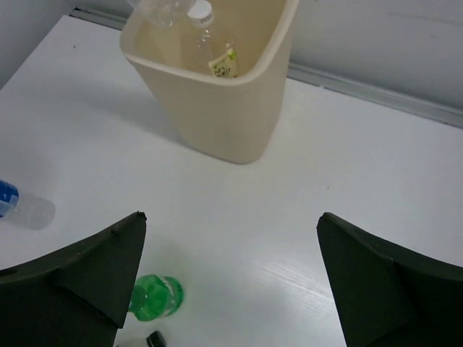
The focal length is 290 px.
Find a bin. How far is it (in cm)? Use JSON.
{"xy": [225, 108], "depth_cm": 37.5}
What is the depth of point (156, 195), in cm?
56.6
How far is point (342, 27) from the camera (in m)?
0.562
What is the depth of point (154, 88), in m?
0.397
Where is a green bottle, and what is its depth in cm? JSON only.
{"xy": [155, 296], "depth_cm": 38.4}
